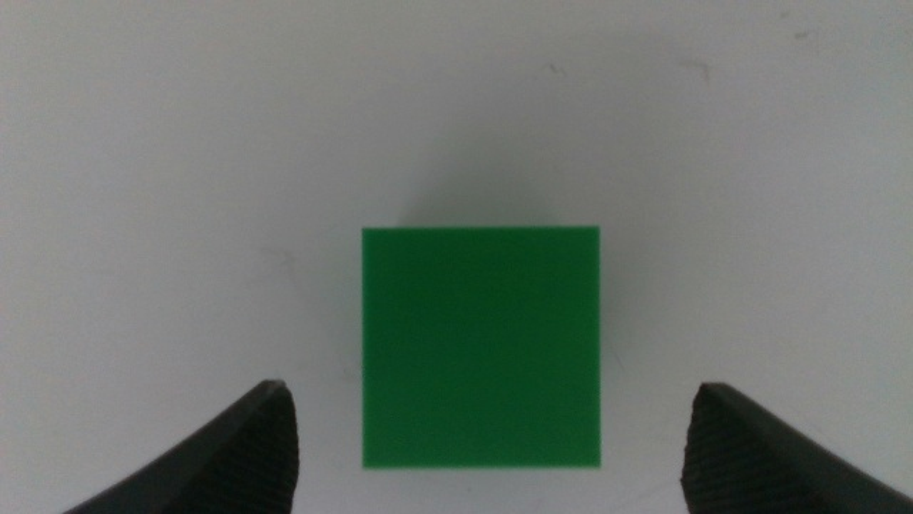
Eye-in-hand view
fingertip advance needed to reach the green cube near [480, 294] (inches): 1
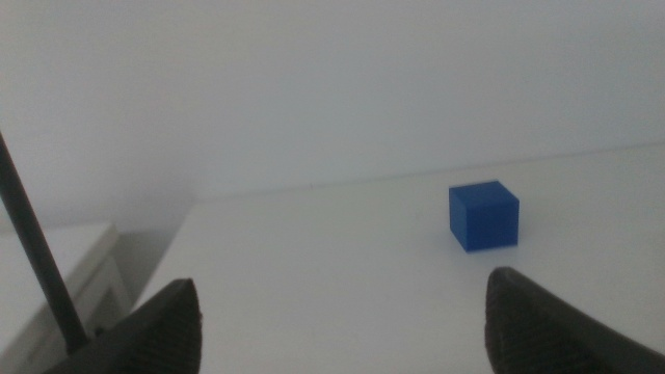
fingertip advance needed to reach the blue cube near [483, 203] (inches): 11
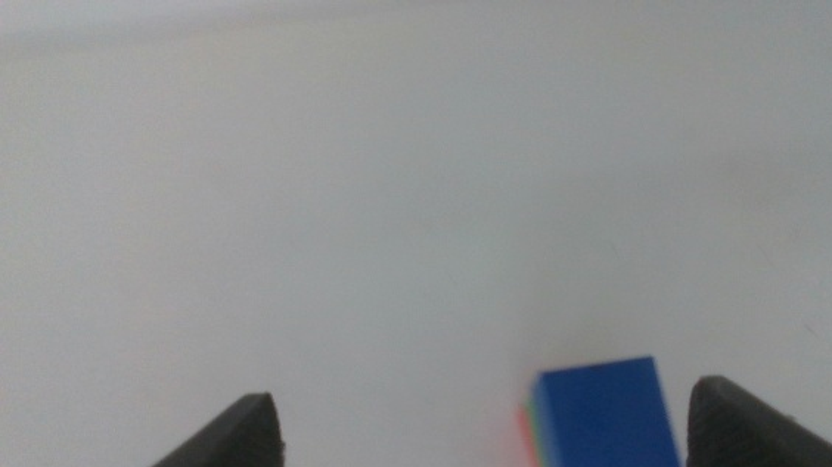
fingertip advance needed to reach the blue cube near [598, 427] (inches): 5
